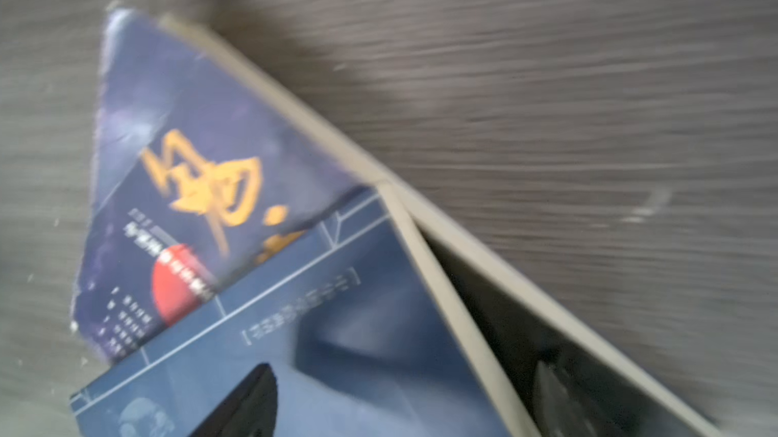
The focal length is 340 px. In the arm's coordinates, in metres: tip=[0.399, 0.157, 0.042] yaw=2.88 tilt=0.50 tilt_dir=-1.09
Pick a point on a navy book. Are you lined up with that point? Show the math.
Navy book: pixel (401, 407)
Spot straight below the gripper: (402, 380)
Offset right in the picture ~ -0.001 m
Offset up in the picture ~ -0.008 m
Picture right, in the arm's axes = (cos(yaw), sin(yaw)) = (cos(2.88), sin(2.88)) = (-0.966, 0.259)
Picture up, in the arm's axes = (-sin(yaw), cos(yaw)) = (-0.259, -0.966)
Move = offset right * picture right + offset up * picture up = -0.001 * (-0.966, 0.259) + (-0.008) * (-0.259, -0.966) = (0.003, 0.007) m
Target = tip + move = (0.399, 0.157) + (0.003, 0.007) = (0.402, 0.164) m
Distance to move = sqrt(0.003**2 + 0.007**2) = 0.008 m
Lined up (within 0.02 m)? 0.008 < 0.02, so yes
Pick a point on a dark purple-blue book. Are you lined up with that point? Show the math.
Dark purple-blue book: pixel (214, 182)
Spot straight below the gripper: (402, 380)
Offset right in the picture ~ -0.067 m
Offset up in the picture ~ 0.048 m
Picture right, in the arm's axes = (cos(yaw), sin(yaw)) = (cos(2.88), sin(2.88)) = (-0.966, 0.259)
Picture up, in the arm's axes = (-sin(yaw), cos(yaw)) = (-0.259, -0.966)
Move = offset right * picture right + offset up * picture up = -0.067 * (-0.966, 0.259) + 0.048 * (-0.259, -0.966) = (0.052, -0.064) m
Target = tip + move = (0.399, 0.157) + (0.052, -0.064) = (0.451, 0.093) m
Distance to move = sqrt(0.052**2 + (-0.064)**2) = 0.082 m
Lined up (within 0.02 m)? 0.082 >= 0.02, so no
